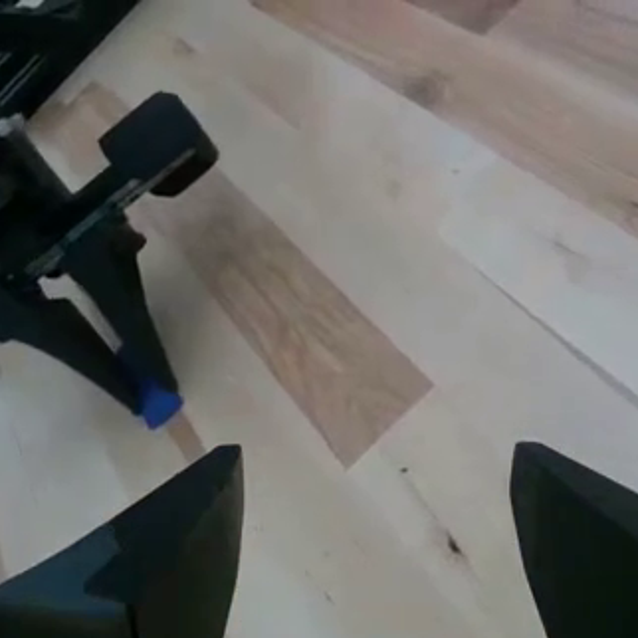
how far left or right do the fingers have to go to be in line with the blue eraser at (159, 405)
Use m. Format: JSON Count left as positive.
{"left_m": 0.083}
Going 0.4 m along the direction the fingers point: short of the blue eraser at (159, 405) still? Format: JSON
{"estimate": false}
